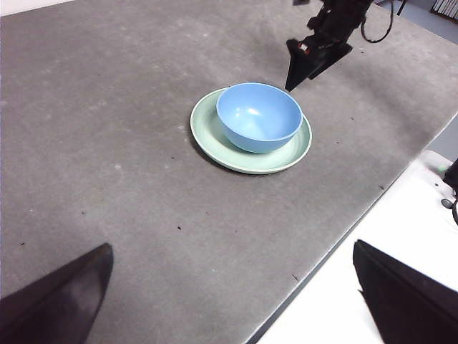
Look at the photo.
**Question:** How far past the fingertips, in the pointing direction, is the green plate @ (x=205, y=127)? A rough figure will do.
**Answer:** 419 millimetres.

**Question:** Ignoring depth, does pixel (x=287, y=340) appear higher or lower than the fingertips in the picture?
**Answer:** Lower.

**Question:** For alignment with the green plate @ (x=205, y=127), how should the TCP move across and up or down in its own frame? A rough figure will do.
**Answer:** Left: 48 millimetres; down: 46 millimetres.

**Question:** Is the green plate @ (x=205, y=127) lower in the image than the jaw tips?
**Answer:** No.

